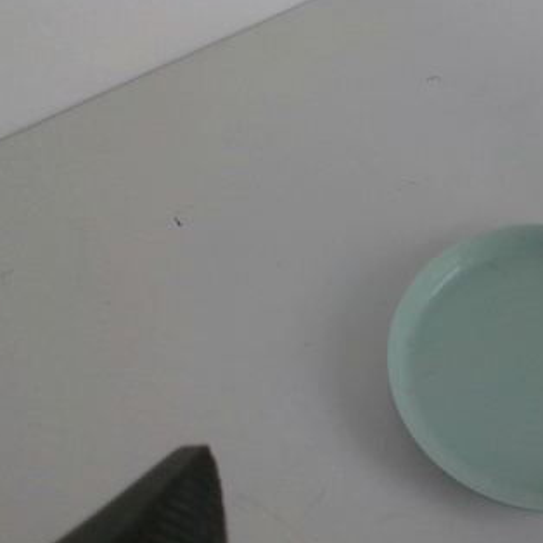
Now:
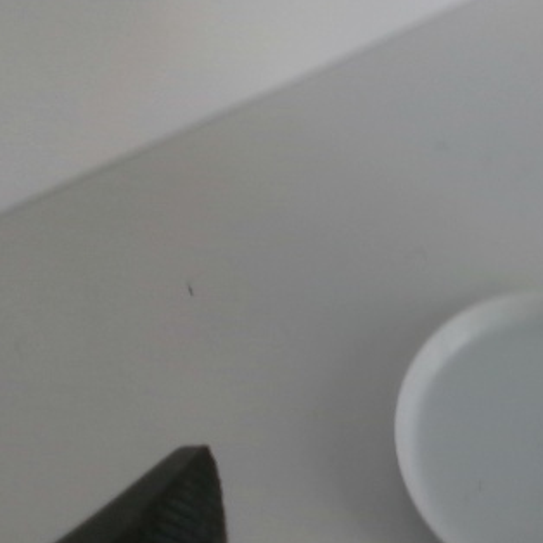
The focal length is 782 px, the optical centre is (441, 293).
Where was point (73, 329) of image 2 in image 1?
[63, 259]
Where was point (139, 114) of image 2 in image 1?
[123, 40]
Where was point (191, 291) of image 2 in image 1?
[181, 221]
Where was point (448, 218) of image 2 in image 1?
[441, 148]
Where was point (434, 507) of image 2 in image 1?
[428, 432]
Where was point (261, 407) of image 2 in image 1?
[255, 336]
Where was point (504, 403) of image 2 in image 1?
[497, 332]
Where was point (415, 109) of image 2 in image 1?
[407, 36]
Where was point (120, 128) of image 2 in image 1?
[103, 54]
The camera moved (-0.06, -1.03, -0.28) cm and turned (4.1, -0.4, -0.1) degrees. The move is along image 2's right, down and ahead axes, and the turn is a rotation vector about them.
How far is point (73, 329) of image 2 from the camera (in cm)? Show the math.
In image 1: (63, 259)
Lens distortion: small
Corrected for the turn = (63, 259) rotated by (-4.1, 0.4, 0.1) degrees = (70, 314)
Parallax in y = 314 - 329 = -15 px
Pixels from centre = 314 - 293 = 21 px
Depth = (focal length × move down - pixels from centre × move ahead) / parallax = (782 × (-1.03) - 21 × (-0.28)) / (-15) = (-805.46 - (-5.88)) / (-15) = -799.58 / (-15) = 53.3 cm
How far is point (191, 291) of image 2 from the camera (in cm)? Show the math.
In image 1: (181, 221)
Lens distortion: small
Corrected for the turn = (181, 221) rotated by (-4.1, 0.4, 0.1) degrees = (188, 277)
Parallax in y = 277 - 291 = -14 px
Pixels from centre = 277 - 293 = -16 px
Depth = (focal length × move down - pixels from centre × move ahead) / parallax = (782 × (-1.03) - (-16) × (-0.28)) / (-14) = (-805.46 - 4.48) / (-14) = -809.94 / (-14) = 57.9 cm
